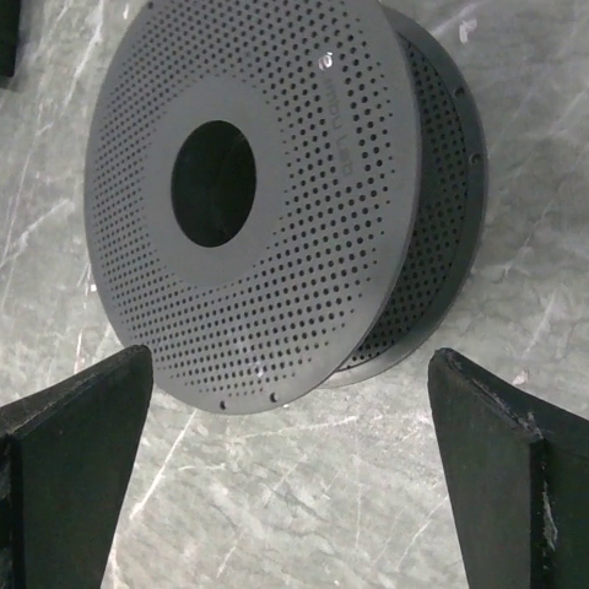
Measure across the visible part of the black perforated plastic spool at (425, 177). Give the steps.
True size ≈ 13.8 cm
Edge pixels: (394, 364), (446, 53)
Size in pixels = √((446 - 394)² + (364 - 53)²) = 315 px
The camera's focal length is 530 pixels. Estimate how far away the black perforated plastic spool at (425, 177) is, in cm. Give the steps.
Depth = focal length × true size / size in pixels = 530 × 13.8 / 315 = 23.2 cm
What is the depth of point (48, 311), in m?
0.454
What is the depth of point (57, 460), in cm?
9.3
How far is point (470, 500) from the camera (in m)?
0.109
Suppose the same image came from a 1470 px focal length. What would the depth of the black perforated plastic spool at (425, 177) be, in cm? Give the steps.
Depth = focal length × true size / size in pixels = 1470 × 13.8 / 315 = 64.4 cm
